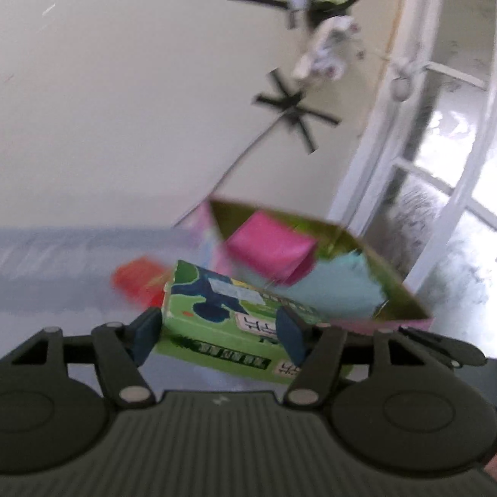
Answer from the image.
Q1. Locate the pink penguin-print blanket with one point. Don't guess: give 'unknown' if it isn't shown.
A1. unknown

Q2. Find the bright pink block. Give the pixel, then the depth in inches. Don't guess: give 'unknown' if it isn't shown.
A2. (272,245), 13 inches

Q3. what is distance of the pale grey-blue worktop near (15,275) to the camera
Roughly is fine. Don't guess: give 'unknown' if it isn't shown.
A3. 10 inches

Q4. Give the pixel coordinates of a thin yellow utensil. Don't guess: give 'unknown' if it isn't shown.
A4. unknown

